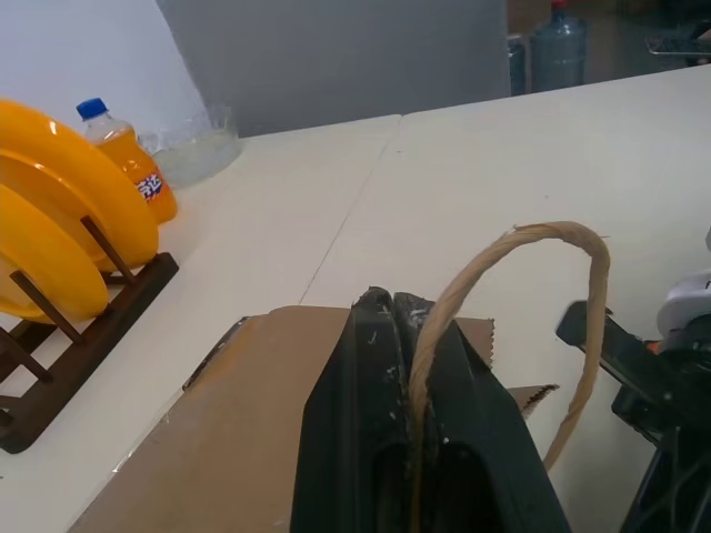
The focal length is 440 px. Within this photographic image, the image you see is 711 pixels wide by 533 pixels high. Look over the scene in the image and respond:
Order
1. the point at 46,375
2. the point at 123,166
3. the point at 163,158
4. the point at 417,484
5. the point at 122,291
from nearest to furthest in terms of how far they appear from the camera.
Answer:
the point at 417,484 < the point at 46,375 < the point at 122,291 < the point at 123,166 < the point at 163,158

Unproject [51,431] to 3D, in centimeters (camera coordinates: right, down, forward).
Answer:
(-21.9, 11.6, 31.7)

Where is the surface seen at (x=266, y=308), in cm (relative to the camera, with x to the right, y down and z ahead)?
(-7.0, 2.9, 35.5)

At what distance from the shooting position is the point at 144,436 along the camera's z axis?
11.30 inches

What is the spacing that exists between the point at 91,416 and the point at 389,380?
333mm

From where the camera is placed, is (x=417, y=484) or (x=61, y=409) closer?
(x=417, y=484)

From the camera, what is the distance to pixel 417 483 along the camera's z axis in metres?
0.061

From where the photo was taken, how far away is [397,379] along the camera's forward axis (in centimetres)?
6.2

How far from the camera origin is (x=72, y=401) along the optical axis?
33.5 centimetres

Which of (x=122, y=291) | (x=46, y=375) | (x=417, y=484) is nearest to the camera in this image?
(x=417, y=484)

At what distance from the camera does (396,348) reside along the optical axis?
2.69 inches

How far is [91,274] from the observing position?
0.329 m

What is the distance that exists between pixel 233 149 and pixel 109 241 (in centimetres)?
31.4

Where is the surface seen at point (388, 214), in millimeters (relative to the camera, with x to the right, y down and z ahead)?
(33, -54, 416)

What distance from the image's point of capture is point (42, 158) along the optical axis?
0.329 meters

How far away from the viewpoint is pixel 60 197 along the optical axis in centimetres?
34.8

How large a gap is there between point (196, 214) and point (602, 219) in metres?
0.433

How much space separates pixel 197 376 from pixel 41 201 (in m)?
0.198

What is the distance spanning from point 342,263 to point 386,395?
0.316m

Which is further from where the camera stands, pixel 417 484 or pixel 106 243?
pixel 106 243

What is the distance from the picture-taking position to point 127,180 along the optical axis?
351mm

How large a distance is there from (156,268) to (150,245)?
0.103 ft

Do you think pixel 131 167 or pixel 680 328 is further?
pixel 131 167
